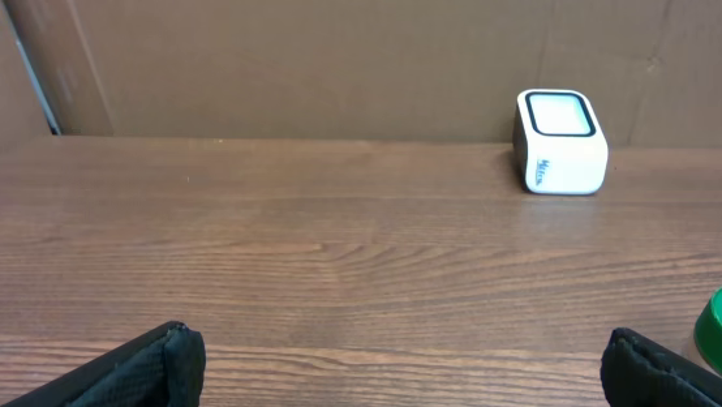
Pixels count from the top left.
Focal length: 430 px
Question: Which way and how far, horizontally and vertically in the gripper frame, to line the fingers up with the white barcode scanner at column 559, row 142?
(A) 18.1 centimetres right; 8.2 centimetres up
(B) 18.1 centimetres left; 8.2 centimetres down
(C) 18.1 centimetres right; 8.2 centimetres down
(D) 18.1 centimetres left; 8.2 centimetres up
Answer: (C) 18.1 centimetres right; 8.2 centimetres down

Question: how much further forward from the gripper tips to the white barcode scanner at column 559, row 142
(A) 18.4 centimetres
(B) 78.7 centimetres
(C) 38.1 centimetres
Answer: (C) 38.1 centimetres

